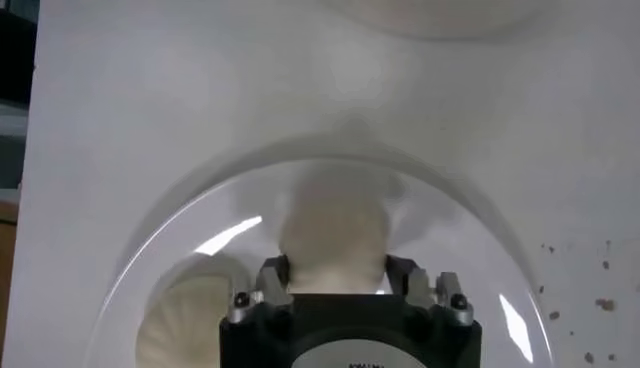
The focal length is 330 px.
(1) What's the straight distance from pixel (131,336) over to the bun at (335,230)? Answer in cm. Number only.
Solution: 15.3
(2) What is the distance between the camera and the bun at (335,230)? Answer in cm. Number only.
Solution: 24.0
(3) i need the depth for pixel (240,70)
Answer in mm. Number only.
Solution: 254
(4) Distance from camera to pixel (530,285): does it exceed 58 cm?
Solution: no
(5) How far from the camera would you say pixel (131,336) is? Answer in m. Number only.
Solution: 0.217
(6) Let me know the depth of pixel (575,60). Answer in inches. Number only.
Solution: 10.2
